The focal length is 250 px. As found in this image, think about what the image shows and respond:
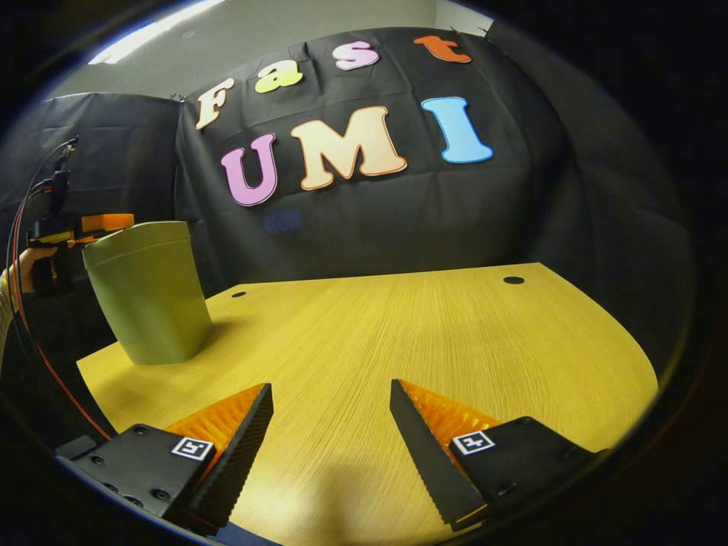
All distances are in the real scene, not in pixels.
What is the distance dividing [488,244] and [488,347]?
45.5 centimetres

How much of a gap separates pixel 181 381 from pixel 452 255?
724 mm

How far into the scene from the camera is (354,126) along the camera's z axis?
653mm

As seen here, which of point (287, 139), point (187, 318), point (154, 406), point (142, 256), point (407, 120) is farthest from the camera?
point (287, 139)

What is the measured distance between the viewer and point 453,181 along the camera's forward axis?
0.625 m

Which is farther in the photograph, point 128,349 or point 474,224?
point 474,224

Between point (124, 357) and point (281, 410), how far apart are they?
0.496 metres

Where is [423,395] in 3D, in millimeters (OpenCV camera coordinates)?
(36, 76, 121)

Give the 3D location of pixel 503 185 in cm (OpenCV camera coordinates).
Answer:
(40.5, -28.7, 58.5)

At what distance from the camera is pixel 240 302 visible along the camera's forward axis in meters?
0.688

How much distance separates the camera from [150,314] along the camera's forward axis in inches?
11.92

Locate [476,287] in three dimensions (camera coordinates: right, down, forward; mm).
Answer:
(256, 31, 521)

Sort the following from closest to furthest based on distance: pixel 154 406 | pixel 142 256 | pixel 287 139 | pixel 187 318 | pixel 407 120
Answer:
pixel 154 406 → pixel 142 256 → pixel 187 318 → pixel 407 120 → pixel 287 139

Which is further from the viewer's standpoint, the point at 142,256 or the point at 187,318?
the point at 187,318

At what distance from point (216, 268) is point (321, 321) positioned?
77.0 cm

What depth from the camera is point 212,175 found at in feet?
2.744

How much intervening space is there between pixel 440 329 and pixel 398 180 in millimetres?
499

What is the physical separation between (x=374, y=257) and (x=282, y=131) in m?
0.601

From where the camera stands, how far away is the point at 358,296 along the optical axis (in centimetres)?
58.8

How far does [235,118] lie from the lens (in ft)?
2.440

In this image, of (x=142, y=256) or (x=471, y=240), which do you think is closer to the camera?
(x=142, y=256)

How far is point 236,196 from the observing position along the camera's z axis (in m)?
0.835

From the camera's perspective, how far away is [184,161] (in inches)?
33.96
